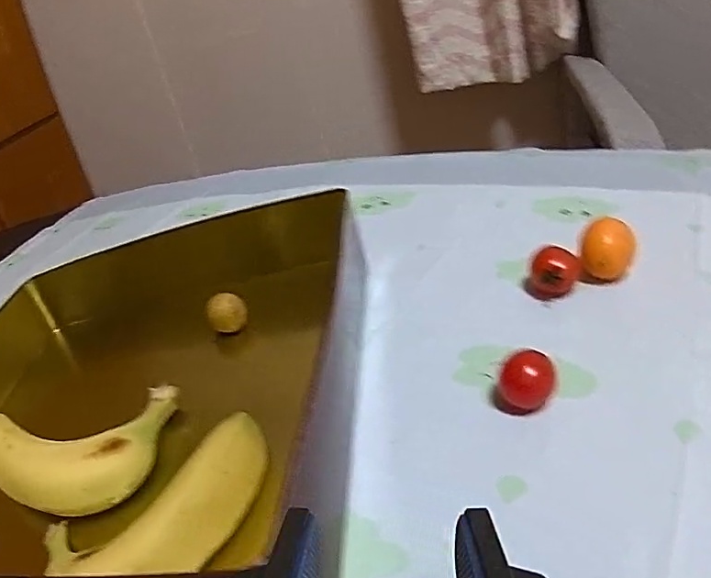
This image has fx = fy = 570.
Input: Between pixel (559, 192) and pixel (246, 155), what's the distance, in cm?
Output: 122.3 centimetres
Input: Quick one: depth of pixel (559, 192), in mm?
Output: 429 millimetres
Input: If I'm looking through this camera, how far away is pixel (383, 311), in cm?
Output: 33.3 centimetres
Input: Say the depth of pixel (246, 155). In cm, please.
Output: 152.1 centimetres
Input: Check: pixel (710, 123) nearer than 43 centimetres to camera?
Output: nope
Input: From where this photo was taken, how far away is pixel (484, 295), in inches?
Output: 12.7 inches
